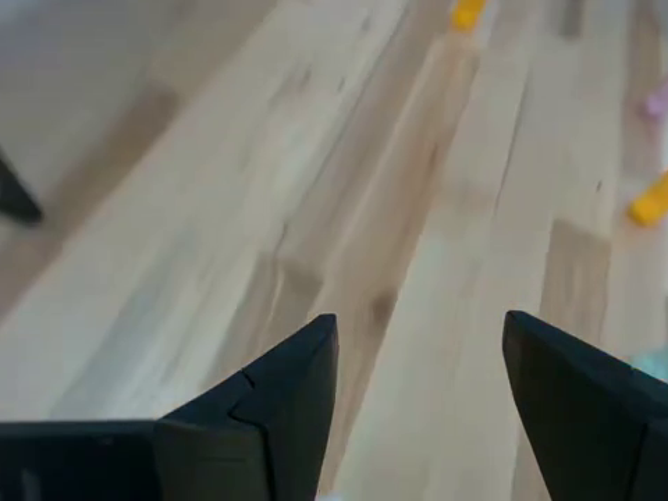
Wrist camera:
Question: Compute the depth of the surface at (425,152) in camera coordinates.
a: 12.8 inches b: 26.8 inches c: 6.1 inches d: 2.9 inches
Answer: a

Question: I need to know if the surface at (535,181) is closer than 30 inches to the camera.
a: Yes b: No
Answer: a

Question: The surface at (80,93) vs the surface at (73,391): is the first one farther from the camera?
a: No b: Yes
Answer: b

